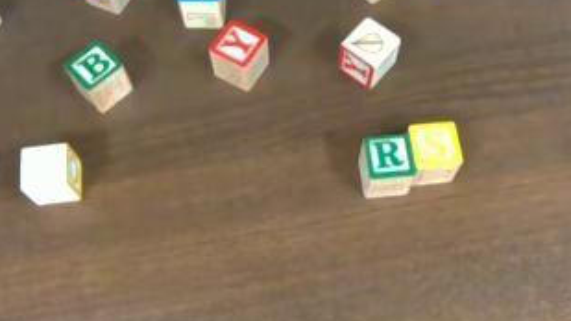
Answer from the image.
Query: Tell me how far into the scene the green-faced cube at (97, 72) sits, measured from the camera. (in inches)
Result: Approximately 15.8 in.
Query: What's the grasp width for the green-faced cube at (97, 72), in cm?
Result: Approximately 4.1 cm.
